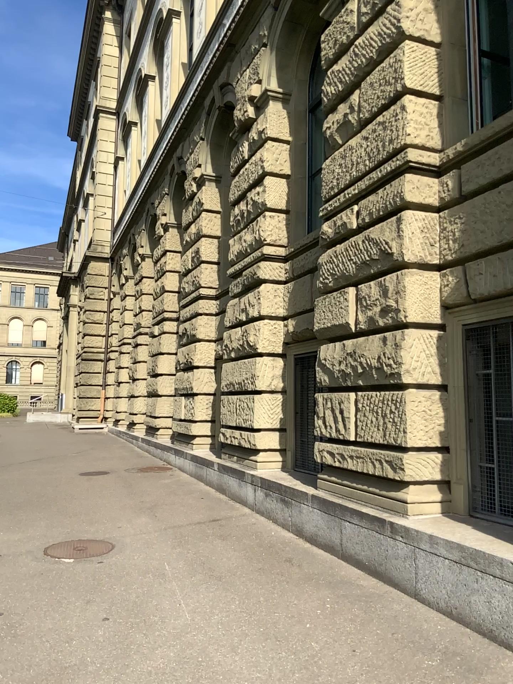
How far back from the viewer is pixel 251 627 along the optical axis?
3.67 meters

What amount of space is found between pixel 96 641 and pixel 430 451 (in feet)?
9.29

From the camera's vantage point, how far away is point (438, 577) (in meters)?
3.92

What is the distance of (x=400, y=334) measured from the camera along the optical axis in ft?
15.9

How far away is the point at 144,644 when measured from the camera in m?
3.43

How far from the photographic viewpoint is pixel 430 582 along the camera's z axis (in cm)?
397

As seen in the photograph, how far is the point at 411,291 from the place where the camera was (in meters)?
4.87

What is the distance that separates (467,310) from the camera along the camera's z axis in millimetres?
4582

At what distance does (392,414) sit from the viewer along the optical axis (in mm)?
4812

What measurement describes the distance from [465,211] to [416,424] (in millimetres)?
1770

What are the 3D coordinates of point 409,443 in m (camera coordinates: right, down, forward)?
(1.27, 0.90, 4.73)

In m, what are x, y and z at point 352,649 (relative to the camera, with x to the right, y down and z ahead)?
(0.59, 1.92, 3.49)

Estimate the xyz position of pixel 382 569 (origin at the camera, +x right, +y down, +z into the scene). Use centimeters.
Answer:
(98, 181, 441)

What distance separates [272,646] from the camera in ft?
11.3
